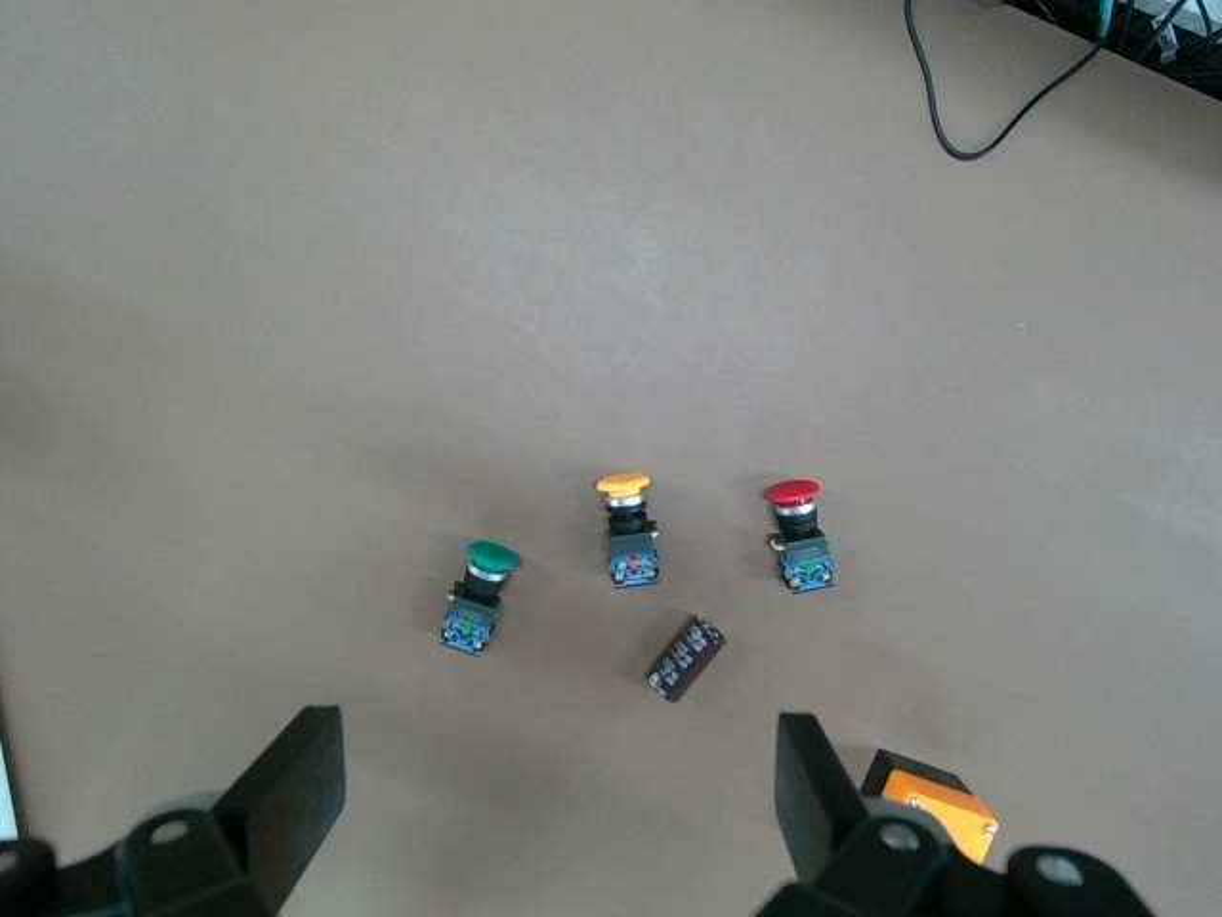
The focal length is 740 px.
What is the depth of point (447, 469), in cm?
55.3
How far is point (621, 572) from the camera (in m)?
0.534
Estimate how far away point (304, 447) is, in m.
0.551
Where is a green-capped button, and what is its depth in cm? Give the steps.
Position in the image: (489, 554)
Edge pixels: (469, 550), (516, 566)
Size in pixels = sqrt((516 - 469)**2 + (566 - 550)**2) = 50 px
Physical size ~ 3.5 cm
Depth = focal length * physical size / size in pixels = 740 * 3.5 / 50 = 51.8 cm
